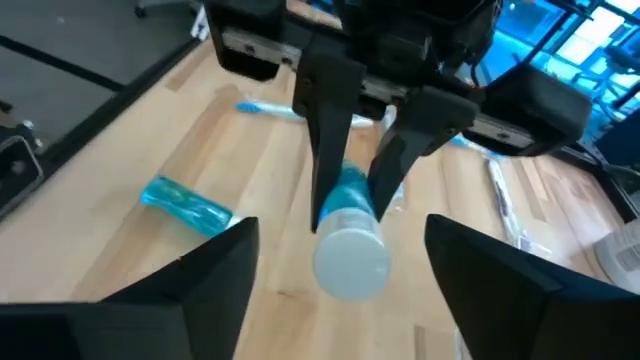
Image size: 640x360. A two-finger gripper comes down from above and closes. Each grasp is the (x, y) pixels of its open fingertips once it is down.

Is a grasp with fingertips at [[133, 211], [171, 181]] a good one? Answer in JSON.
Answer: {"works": true}

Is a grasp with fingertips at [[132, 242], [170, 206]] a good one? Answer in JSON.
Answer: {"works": false, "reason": "finger_hits_object"}

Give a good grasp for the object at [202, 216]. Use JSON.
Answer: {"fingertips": [[142, 183], [228, 245]]}

